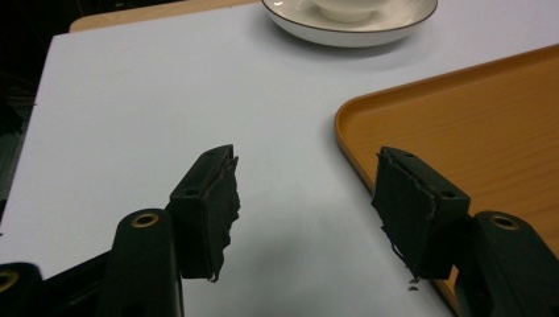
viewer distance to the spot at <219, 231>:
8 cm
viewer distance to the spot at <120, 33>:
32 cm
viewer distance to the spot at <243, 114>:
23 cm
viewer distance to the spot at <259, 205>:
17 cm
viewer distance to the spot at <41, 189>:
18 cm
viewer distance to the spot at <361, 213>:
17 cm
